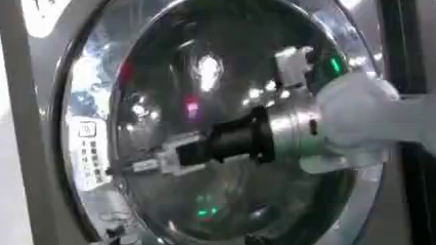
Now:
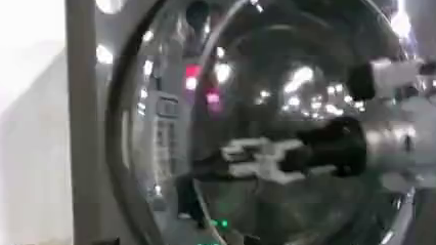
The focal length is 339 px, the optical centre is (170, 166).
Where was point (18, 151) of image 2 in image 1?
[0, 180]
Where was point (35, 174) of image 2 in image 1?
[18, 201]
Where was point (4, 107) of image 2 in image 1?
out of view
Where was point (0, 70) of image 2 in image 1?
out of view
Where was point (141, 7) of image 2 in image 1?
[73, 29]
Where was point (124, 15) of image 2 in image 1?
[57, 39]
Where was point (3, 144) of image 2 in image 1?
out of view
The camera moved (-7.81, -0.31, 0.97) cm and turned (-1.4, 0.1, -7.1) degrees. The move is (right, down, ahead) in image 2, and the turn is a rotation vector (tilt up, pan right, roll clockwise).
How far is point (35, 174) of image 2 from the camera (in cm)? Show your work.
In image 1: (18, 201)
Lens distortion: small
With the camera's turn undone = (18, 201) rotated by (1.4, -0.1, 7.1) degrees = (15, 174)
Disparity in x = 15 − 35 = -20 px
Pixels from centre = 15 − 170 = -155 px
Depth = (focal length × move right − pixels from centre × move ahead) / disparity = (339 × (-7.81) − (-155) × 0.97) / (-20) = (-2647.59 − (-150.35)) / (-20) = -2497.24 / (-20) = 124.9 cm
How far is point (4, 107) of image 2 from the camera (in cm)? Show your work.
In image 1: out of view, so can't triangulate
Estimated depth ≈ 125.3 cm
